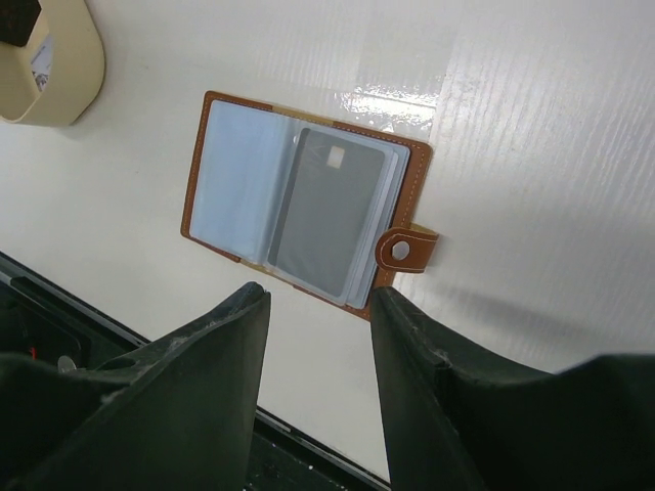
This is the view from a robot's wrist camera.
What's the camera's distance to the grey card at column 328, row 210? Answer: 22.8 cm.
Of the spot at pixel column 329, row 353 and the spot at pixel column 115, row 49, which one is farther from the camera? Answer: The spot at pixel column 115, row 49.
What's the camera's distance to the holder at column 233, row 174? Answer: 25.5 cm.
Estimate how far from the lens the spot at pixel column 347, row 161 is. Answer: 22.0 cm.
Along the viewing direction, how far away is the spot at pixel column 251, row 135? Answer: 24.6 cm.
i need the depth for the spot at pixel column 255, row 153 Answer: 24.6 cm.
